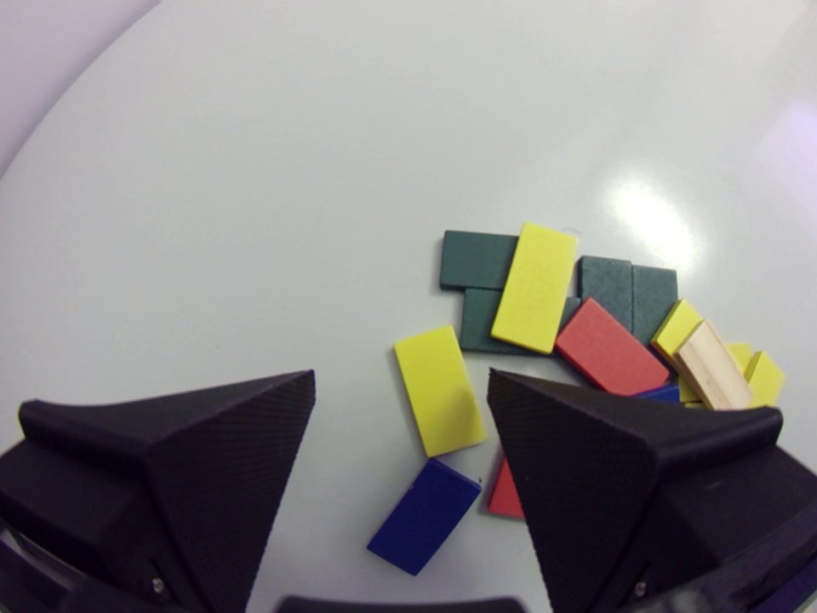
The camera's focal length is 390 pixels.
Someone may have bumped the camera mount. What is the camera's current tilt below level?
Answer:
77°
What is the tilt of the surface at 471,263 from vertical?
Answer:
89°
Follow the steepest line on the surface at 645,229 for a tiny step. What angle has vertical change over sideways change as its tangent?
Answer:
0°
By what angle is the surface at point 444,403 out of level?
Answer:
1°
